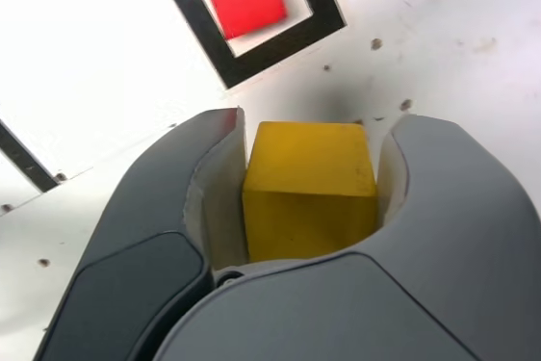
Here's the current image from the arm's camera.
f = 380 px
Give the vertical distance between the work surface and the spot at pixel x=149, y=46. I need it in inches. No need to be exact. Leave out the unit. 0
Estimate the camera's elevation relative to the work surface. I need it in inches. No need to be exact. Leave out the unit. 11
